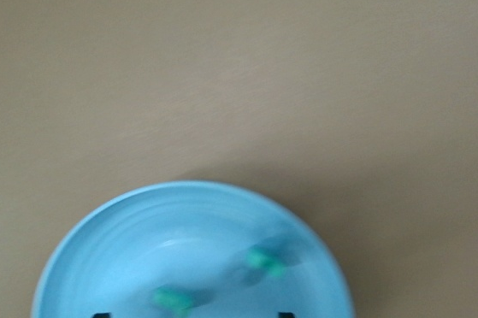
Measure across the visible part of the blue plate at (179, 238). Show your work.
True size: about 18.6 cm
Opposite edges: (37, 290), (347, 290)
Apparent size = 347 - 37 = 310 px
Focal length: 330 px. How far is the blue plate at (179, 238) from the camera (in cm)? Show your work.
Depth = focal length * true size / apparent size = 330 * 18.6 / 310 = 19.8 cm
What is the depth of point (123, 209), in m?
0.205
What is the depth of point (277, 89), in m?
0.208
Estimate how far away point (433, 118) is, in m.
0.207
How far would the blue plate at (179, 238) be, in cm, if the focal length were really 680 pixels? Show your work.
Depth = focal length * true size / apparent size = 680 * 18.6 / 310 = 40.8 cm
